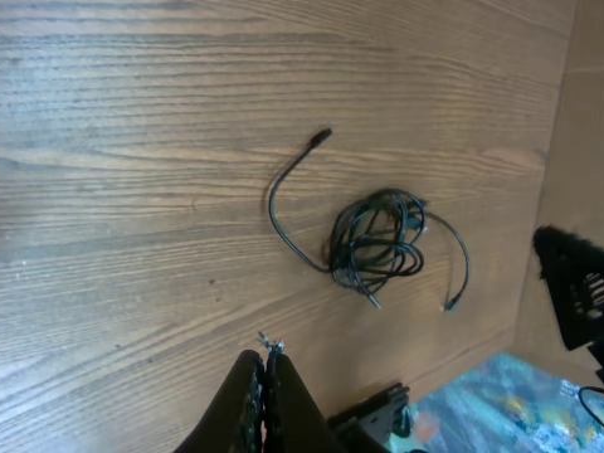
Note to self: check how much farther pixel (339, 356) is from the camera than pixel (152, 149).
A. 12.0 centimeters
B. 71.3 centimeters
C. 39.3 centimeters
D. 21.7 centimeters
D. 21.7 centimeters
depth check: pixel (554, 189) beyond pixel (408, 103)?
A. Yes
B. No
A. Yes
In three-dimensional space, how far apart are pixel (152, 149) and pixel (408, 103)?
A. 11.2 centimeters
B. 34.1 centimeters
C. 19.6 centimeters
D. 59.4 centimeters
B. 34.1 centimeters
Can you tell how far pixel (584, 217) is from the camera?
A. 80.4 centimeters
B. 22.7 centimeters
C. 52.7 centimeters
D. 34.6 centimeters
A. 80.4 centimeters
